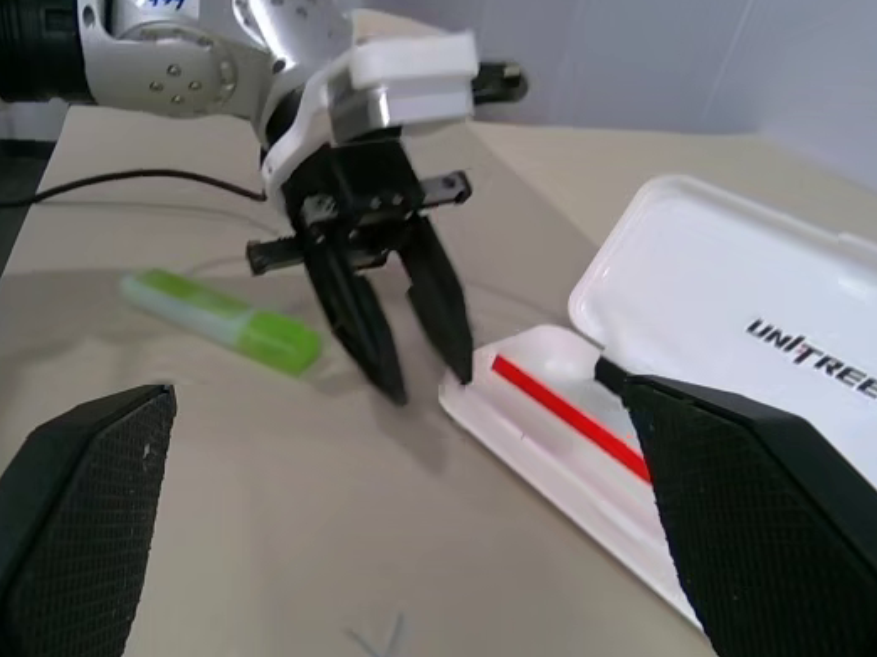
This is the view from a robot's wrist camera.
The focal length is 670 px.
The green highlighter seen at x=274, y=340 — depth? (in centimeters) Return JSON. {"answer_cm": 31.6}
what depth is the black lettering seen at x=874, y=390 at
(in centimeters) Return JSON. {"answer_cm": 25.2}
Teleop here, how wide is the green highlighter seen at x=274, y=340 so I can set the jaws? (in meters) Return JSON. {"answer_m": 0.023}
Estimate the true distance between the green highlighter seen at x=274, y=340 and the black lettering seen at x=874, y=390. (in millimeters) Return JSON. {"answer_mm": 246}
